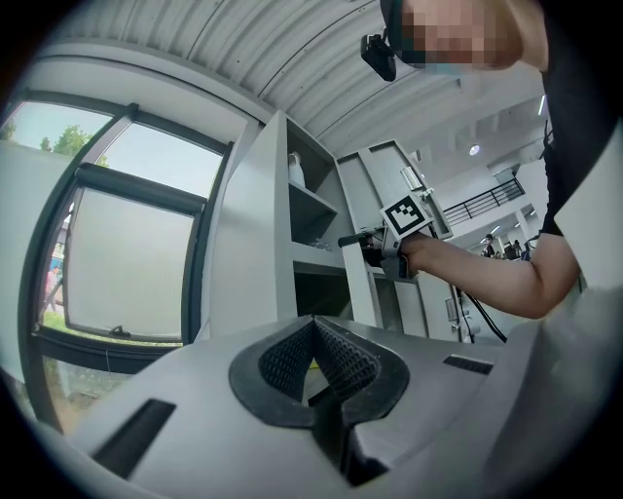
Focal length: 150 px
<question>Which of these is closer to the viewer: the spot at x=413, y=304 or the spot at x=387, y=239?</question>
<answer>The spot at x=387, y=239 is closer.</answer>
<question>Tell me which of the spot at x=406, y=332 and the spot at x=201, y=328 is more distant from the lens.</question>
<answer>My answer is the spot at x=406, y=332.</answer>
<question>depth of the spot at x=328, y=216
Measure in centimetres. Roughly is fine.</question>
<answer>The spot at x=328, y=216 sits about 52 centimetres away.</answer>
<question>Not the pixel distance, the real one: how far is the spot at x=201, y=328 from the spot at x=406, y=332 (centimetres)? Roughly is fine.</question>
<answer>Estimated: 77 centimetres.</answer>
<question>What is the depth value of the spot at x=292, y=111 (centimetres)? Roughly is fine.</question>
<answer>110 centimetres.</answer>
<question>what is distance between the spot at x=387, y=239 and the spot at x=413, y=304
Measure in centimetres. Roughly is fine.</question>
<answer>The distance is about 47 centimetres.</answer>
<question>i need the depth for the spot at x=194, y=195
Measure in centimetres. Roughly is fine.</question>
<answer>The camera is 73 centimetres from the spot at x=194, y=195.</answer>
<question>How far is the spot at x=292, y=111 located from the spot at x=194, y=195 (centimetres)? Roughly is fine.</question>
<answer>Looks like 117 centimetres.</answer>
